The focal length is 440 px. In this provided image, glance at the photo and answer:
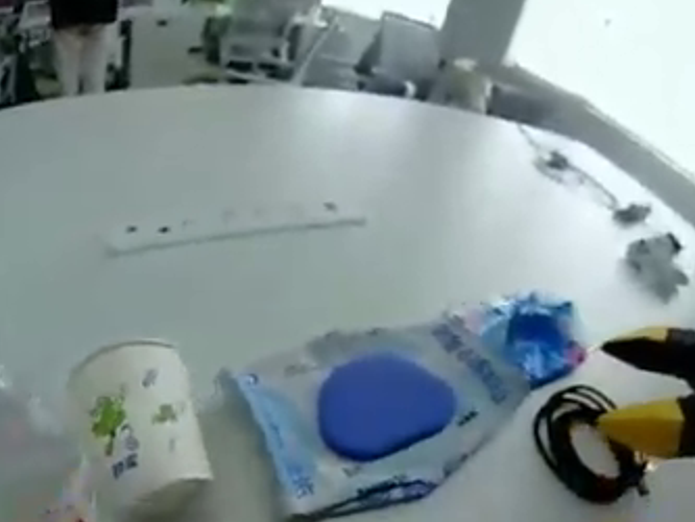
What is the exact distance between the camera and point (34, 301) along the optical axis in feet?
0.978

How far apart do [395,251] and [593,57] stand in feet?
7.822

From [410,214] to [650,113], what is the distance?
2127 millimetres

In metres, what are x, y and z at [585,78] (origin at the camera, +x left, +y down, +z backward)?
(-1.344, -1.108, -2.125)

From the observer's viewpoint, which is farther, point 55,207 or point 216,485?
point 55,207

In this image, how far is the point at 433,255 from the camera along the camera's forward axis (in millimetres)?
499

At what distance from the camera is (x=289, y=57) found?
2.965m

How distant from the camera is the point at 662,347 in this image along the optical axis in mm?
225

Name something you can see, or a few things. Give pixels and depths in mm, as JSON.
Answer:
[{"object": "paper cup", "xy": [145, 449], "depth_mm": 176}]

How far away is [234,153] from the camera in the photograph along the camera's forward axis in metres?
0.604

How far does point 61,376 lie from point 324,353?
191mm

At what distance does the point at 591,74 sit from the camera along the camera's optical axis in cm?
208.5

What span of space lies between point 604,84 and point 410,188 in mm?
2145

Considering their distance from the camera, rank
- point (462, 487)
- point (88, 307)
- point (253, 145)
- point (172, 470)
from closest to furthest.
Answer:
point (172, 470)
point (462, 487)
point (88, 307)
point (253, 145)

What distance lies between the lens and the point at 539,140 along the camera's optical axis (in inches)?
52.73

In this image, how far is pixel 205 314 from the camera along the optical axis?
1.102 ft

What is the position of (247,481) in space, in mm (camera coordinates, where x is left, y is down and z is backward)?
(58, 127, -231)

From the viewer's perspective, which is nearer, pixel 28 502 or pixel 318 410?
pixel 28 502
